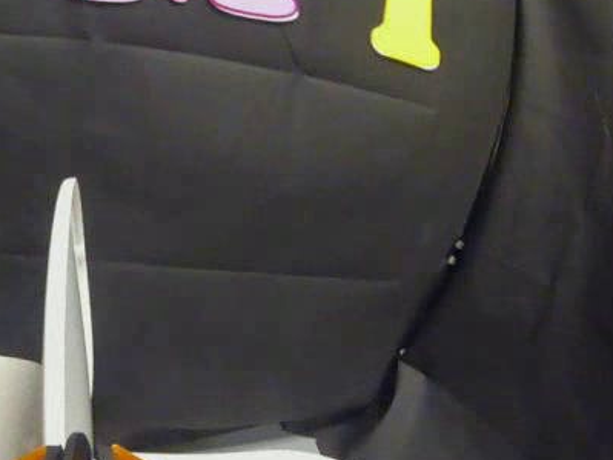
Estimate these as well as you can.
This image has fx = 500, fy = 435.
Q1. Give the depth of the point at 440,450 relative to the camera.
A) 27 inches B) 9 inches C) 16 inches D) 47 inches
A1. D)

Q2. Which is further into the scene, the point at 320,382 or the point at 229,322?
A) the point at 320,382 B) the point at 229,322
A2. A)

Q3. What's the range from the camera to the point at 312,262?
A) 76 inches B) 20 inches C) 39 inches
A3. C)

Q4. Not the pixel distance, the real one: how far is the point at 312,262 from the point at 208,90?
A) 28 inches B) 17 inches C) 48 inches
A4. B)

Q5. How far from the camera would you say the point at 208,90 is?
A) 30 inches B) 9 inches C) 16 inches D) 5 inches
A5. A)

